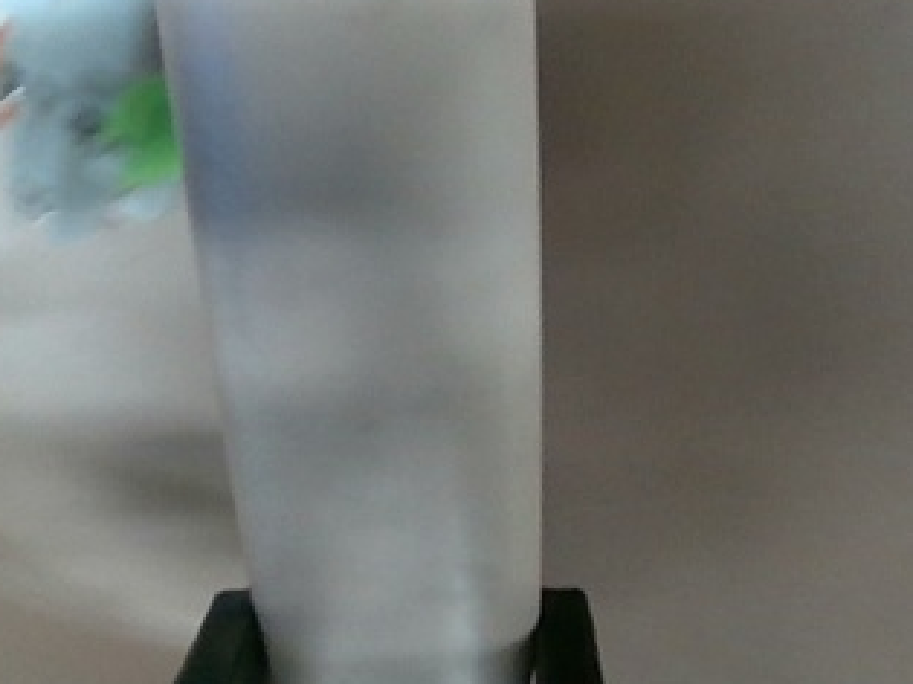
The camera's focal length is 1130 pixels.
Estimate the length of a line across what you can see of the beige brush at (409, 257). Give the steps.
Actual size ≈ 3.6 cm
Edges: (197, 269), (539, 251)
Apparent size = √((539 - 197)² + (269 - 251)²) = 342 px
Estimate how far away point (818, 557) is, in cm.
21.1
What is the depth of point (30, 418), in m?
0.261
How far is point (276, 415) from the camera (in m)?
0.119
